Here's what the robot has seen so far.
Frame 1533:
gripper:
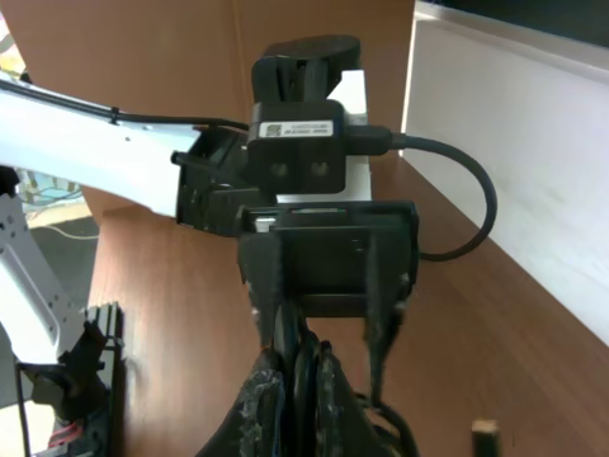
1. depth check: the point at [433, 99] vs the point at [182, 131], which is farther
The point at [433, 99].
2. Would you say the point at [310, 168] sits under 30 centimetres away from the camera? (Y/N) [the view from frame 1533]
Y.
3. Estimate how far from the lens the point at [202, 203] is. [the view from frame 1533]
30 centimetres.
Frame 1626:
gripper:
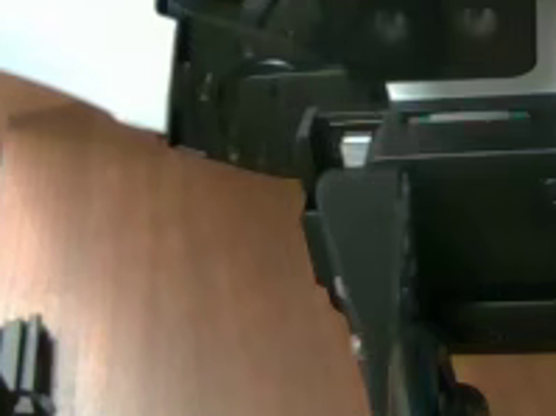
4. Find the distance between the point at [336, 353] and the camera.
73 centimetres.
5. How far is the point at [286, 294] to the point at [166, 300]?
10 centimetres.
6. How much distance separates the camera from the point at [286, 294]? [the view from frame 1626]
79 centimetres.
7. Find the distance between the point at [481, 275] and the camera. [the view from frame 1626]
23 centimetres.
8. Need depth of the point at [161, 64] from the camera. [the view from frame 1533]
84 centimetres.
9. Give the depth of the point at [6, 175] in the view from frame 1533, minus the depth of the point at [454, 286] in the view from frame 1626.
15 centimetres.
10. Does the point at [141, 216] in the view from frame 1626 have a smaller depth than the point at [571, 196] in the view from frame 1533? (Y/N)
N.
